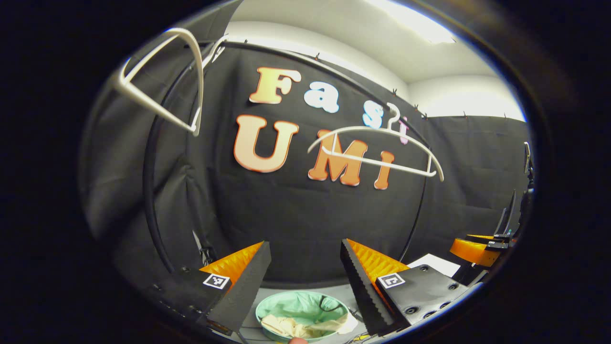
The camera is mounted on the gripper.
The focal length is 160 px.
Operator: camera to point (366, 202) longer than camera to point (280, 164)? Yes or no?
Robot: yes
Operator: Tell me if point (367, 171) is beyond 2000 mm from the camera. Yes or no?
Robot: no
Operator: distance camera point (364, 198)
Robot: 882 mm
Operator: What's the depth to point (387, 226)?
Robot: 950 mm
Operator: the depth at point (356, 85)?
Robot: 270 mm
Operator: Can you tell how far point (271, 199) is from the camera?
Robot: 759 mm
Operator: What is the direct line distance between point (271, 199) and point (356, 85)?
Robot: 676 mm
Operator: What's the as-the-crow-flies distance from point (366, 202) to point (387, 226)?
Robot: 337 mm
